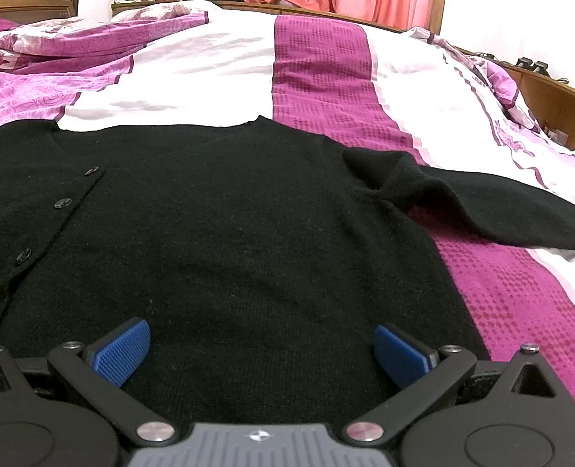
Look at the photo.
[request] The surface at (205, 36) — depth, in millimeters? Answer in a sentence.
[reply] The z-distance from the camera to the surface at (205, 36) is 618 millimeters.
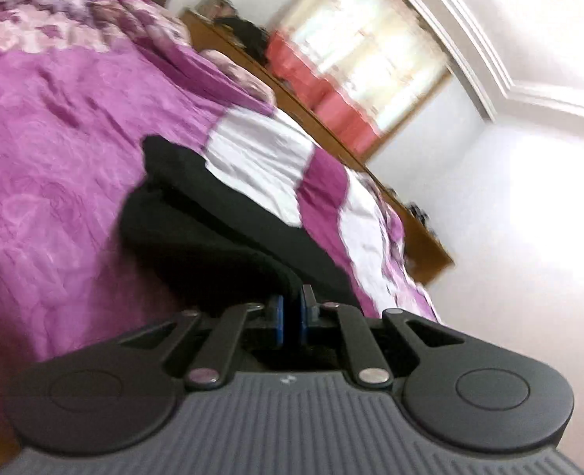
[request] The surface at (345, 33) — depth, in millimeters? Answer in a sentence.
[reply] The z-distance from the camera to the surface at (345, 33) is 2379 millimeters.
